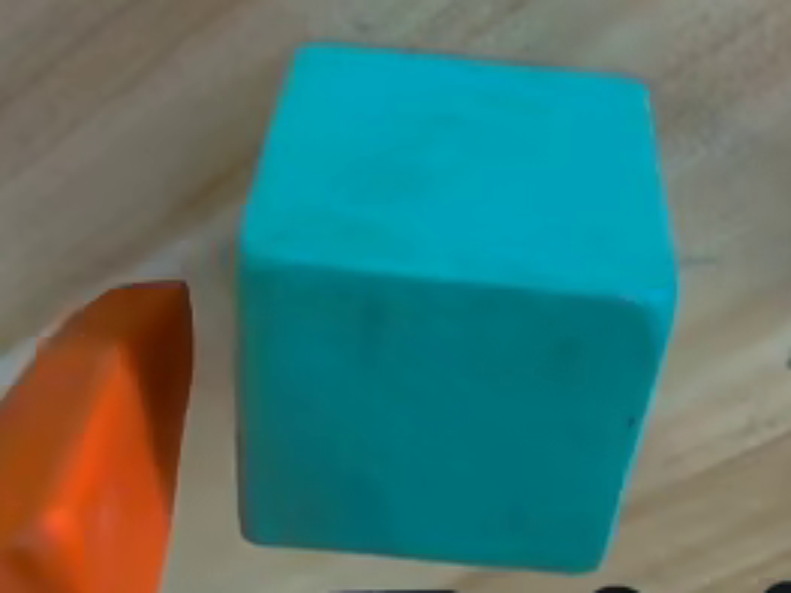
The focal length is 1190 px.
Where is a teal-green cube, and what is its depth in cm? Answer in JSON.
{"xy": [458, 257], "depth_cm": 10.8}
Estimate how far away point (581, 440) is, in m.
0.117
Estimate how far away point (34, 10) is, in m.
0.135
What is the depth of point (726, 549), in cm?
19.1
